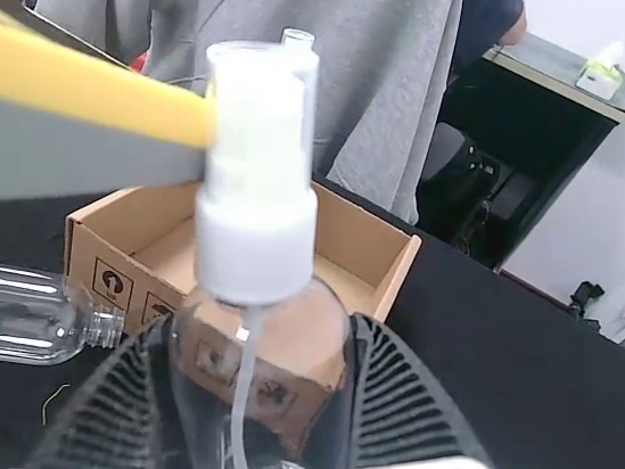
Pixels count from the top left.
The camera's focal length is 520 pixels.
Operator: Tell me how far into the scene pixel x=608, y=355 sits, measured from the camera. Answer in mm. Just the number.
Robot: 406
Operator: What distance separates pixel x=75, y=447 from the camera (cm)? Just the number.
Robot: 8.4
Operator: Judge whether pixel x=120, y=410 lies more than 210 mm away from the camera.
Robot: No.
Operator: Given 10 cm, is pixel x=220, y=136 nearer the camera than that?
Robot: Yes.
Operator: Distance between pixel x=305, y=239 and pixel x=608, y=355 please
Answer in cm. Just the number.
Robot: 39.7
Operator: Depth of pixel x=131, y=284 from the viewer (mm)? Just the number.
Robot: 244
